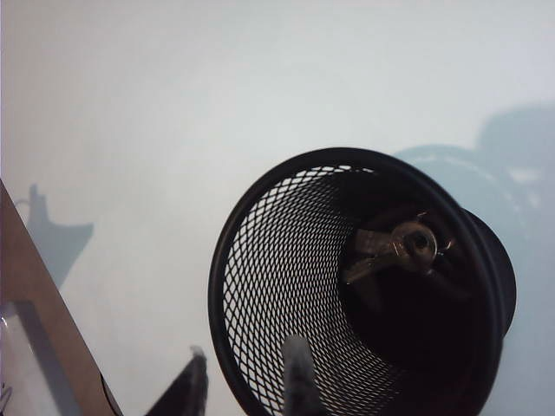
- Give me the depth of the spot at pixel (267, 110). Answer in millimetres. Just the number.
= 263
- Where along the depth axis is the spot at pixel (274, 184), counting from the camera? Answer in millimetres. Just the number.
= 131
- Any idea how far the spot at pixel (274, 184) is from the spot at pixel (329, 90)? Answer in millimetres. Just the number.
= 127
- Checking: how far is the spot at pixel (133, 194) from the spot at pixel (267, 110)? Answer in millimetres. Just the number.
= 150
- Which would the camera see as farther away: the spot at pixel (329, 90) or the spot at pixel (14, 393)?
= spot at pixel (14, 393)
